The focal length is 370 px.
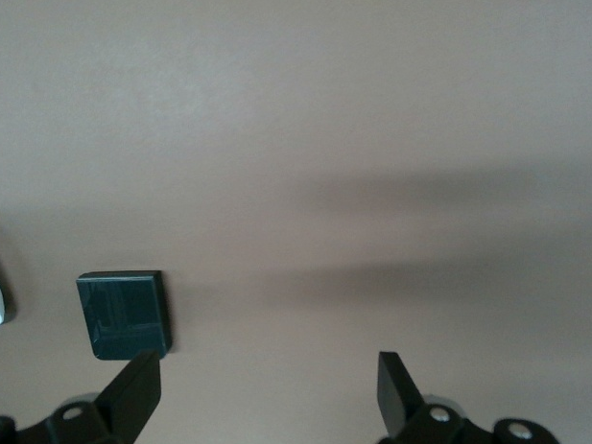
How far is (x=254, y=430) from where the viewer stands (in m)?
0.369

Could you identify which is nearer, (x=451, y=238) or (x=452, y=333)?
(x=451, y=238)

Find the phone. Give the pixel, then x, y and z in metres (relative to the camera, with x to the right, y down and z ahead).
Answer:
[121,316], at (-0.156, 0.085, 0.329)

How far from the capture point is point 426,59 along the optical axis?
0.902ft

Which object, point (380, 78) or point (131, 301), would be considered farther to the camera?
point (131, 301)

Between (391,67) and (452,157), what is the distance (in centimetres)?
8.4

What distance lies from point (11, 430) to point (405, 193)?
0.892 feet

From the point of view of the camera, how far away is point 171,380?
361 mm

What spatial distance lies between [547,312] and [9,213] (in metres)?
0.481

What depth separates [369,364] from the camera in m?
0.342

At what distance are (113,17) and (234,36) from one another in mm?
94

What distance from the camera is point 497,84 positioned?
0.905 ft

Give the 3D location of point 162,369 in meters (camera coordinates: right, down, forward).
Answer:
(-0.130, 0.144, 0.359)

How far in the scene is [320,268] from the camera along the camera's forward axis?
0.321 m

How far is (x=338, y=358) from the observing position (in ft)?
1.124

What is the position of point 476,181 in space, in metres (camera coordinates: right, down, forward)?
(0.144, -0.032, 0.294)

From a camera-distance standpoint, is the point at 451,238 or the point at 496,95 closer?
the point at 496,95

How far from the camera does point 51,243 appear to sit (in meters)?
0.333
